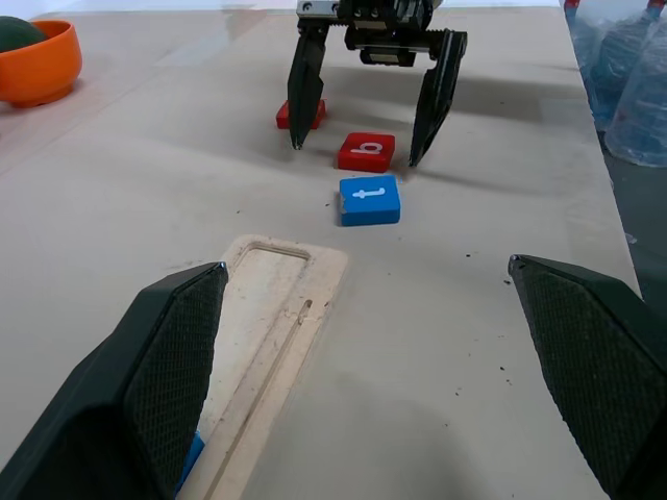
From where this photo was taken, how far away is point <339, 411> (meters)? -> 0.14 meters.
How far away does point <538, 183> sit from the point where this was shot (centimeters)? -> 23 centimeters.
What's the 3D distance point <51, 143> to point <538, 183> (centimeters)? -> 35 centimeters.
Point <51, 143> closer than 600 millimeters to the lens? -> Yep.
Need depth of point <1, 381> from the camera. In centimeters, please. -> 16 centimeters.
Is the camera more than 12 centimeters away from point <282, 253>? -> Yep.
